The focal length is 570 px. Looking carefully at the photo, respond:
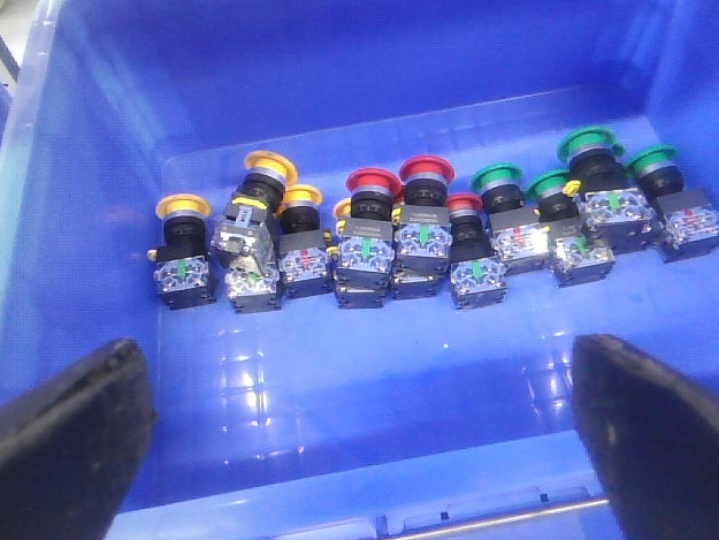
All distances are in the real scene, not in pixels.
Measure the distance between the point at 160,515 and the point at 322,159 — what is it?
0.316m

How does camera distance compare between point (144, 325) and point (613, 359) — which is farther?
point (144, 325)

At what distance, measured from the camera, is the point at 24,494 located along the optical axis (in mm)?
71

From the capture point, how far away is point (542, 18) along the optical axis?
1.327ft

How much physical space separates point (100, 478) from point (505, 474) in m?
0.143

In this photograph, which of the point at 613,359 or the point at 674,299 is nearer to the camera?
the point at 613,359

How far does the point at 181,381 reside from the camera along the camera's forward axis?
1.247ft

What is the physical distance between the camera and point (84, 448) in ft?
0.271

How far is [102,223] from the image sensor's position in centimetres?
33.9

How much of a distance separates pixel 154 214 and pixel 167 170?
0.156ft

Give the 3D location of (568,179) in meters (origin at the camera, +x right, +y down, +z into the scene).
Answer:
(0.144, -0.063, 0.391)

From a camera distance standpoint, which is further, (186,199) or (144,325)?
(186,199)

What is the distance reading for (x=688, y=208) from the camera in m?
0.377

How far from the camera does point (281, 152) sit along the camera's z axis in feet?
1.517

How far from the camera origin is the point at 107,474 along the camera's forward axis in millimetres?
90

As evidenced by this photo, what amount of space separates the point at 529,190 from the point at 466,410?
161 millimetres

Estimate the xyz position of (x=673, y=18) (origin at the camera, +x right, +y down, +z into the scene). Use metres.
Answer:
(0.219, -0.175, 0.392)

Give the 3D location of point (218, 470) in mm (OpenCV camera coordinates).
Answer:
(-87, 123, 357)

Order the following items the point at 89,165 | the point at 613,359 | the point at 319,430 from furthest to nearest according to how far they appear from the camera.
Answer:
the point at 319,430 → the point at 89,165 → the point at 613,359

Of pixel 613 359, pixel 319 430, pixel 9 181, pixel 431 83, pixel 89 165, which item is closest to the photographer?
pixel 613 359

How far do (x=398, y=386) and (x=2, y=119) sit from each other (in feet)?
0.981

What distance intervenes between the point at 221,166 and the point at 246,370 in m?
0.173

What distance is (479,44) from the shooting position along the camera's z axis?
41.5 centimetres
